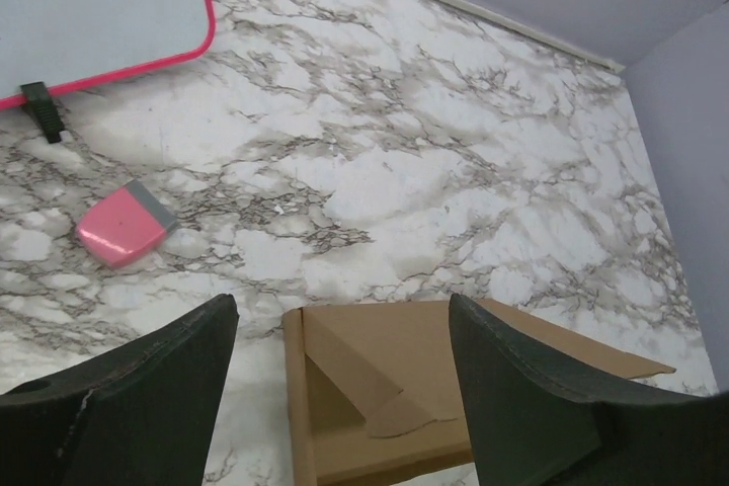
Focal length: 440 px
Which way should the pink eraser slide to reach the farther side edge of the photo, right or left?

right

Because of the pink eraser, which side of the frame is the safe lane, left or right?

right

